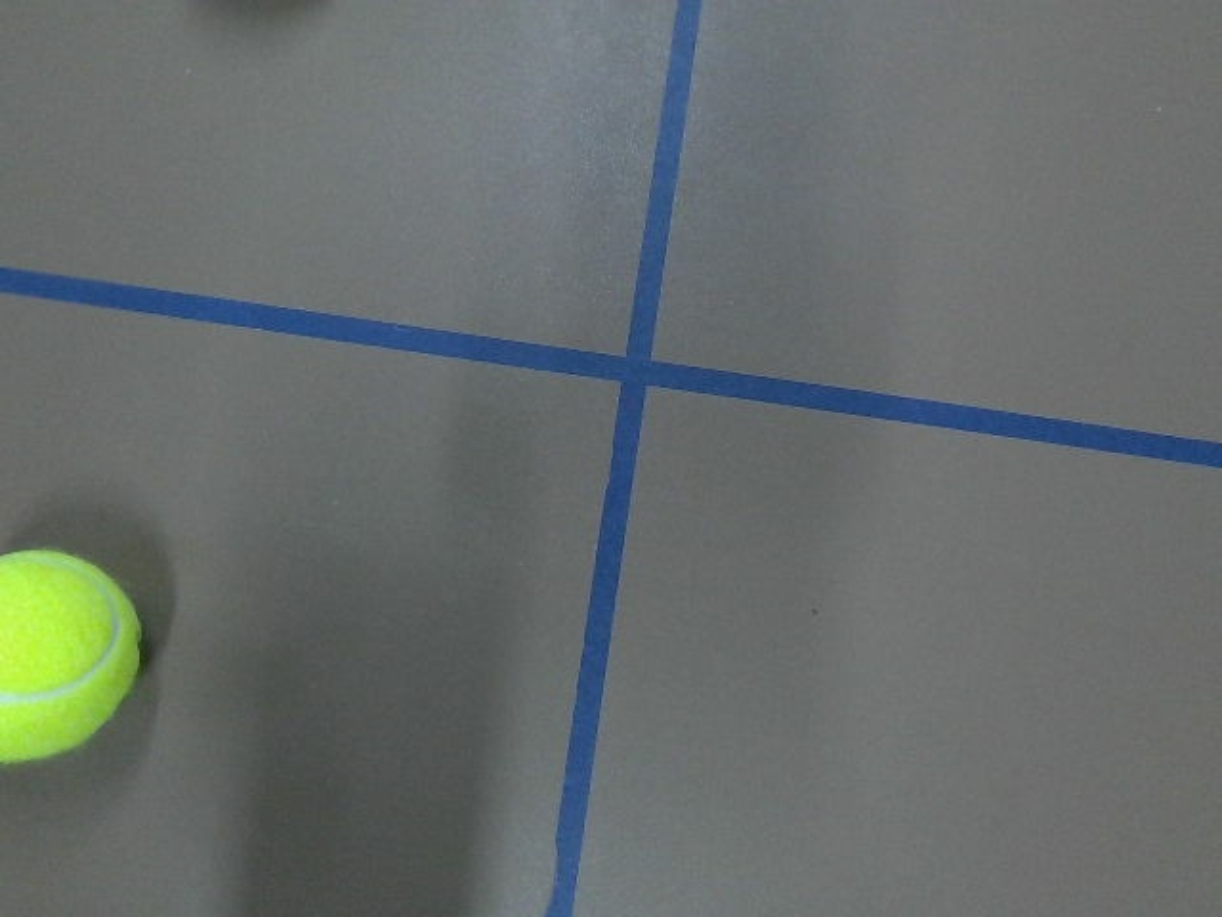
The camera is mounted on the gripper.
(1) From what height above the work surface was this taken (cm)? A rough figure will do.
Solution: around 35 centimetres
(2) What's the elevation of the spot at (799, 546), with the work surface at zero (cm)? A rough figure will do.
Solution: around 0 centimetres
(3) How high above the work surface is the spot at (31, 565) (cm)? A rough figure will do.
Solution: around 5 centimetres
